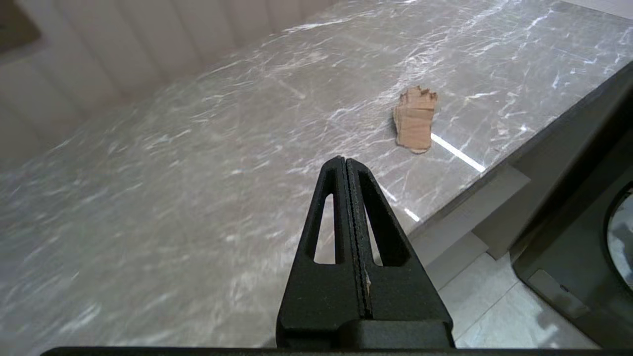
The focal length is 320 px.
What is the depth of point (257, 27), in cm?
62.3
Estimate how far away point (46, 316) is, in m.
0.323
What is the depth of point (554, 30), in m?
0.522
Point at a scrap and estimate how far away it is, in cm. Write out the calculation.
Pixel: (415, 118)
Edge pixels: (392, 116), (432, 121)
Apparent size = sqrt((432 - 392)^2 + (121 - 116)^2) = 40 px
Real size: about 5.1 cm
Distance from the camera = focal length * real size / apparent size = 320 * 5.1 / 40 = 40.8 cm
